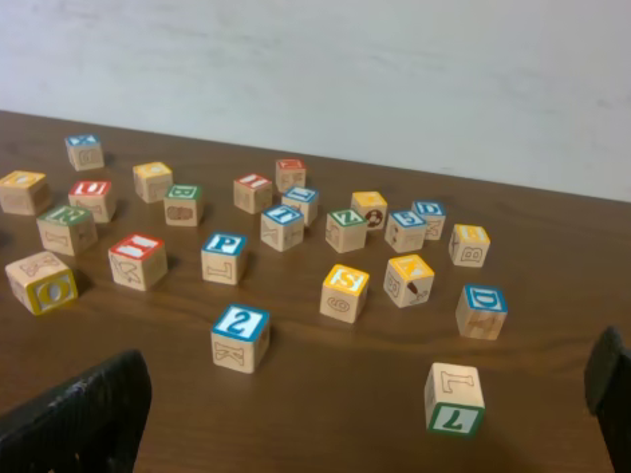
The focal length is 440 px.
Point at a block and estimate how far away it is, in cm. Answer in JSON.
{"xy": [241, 327], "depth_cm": 28.3}
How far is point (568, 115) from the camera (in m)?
0.57
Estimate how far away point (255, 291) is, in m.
0.36
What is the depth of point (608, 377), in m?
0.09
